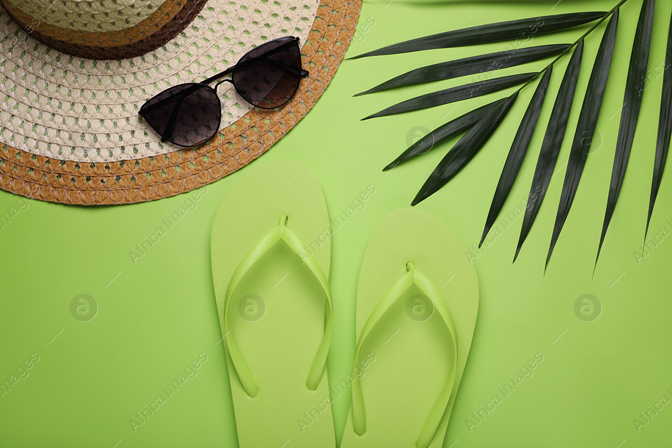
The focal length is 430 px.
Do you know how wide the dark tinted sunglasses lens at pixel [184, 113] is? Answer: 6.5 cm
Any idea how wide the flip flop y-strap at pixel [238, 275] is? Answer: 8.8 cm
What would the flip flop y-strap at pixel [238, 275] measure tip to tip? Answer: 14.8 cm
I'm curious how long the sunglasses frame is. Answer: 13.6 cm
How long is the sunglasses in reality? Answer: 13.5 cm
